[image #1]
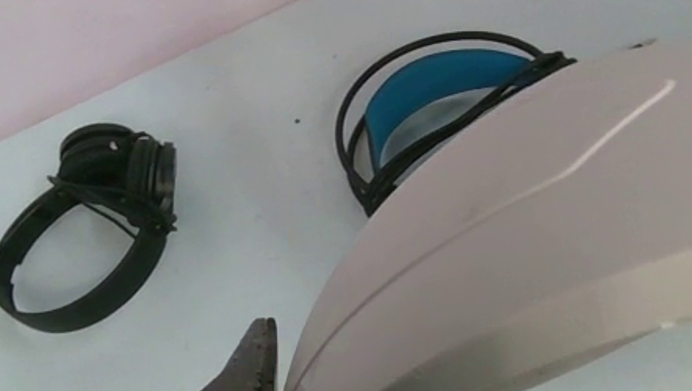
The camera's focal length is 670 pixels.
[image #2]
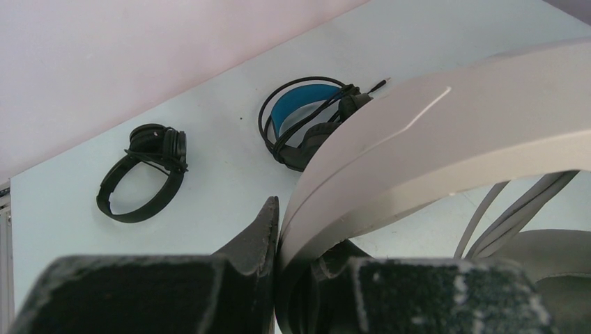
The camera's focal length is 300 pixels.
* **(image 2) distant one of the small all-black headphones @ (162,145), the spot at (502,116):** the small all-black headphones @ (162,145)
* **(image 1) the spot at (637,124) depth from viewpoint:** 69 millimetres
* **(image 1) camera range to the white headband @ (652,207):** 62 millimetres
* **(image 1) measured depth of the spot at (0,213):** 584 millimetres
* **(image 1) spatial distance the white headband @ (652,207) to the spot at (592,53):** 534 millimetres
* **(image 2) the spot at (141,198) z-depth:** 512 millimetres
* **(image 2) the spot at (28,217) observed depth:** 527 millimetres
